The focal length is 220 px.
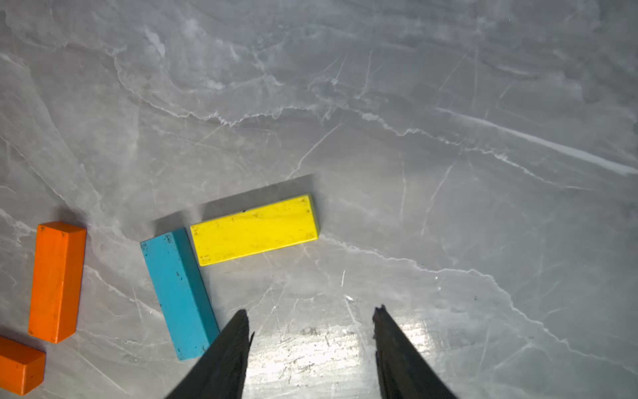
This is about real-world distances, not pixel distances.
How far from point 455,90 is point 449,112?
13mm

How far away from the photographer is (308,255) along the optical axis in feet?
0.552

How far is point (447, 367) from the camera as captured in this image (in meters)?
0.161

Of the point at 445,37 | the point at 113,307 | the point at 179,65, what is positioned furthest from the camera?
the point at 113,307

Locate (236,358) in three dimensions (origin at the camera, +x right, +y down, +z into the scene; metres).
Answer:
(-0.027, 0.055, 0.081)

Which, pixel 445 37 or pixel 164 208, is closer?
pixel 445 37

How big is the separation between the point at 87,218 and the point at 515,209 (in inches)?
12.97

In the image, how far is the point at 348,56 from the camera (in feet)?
0.511

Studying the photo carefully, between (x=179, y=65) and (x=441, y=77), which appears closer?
(x=441, y=77)

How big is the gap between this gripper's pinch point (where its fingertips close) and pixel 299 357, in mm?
104

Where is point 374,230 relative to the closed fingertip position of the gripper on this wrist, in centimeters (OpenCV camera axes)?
(4.5, -2.7, 6.6)

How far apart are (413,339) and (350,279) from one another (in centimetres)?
6.1

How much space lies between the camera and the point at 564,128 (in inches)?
5.62

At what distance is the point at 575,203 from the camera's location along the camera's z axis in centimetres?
14.5

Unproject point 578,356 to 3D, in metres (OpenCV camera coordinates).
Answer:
(0.179, 0.101, 0.150)

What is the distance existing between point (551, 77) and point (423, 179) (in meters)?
0.097

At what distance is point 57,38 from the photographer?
182mm

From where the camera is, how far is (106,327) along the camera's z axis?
0.636ft

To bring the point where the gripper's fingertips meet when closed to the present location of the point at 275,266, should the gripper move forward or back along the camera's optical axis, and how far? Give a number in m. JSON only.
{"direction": "forward", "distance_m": 0.077}

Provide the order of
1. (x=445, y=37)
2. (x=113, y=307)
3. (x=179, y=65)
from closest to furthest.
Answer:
(x=445, y=37) → (x=179, y=65) → (x=113, y=307)

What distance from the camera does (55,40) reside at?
0.597 feet

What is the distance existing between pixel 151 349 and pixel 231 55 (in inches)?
9.18

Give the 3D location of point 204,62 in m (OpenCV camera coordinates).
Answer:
(-0.081, -0.093, 0.168)

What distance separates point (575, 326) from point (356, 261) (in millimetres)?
149

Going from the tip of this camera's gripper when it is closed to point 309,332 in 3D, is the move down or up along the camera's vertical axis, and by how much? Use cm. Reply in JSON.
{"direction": "down", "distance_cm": 4.8}

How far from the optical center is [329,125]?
0.160 metres

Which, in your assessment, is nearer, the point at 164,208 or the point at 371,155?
the point at 371,155
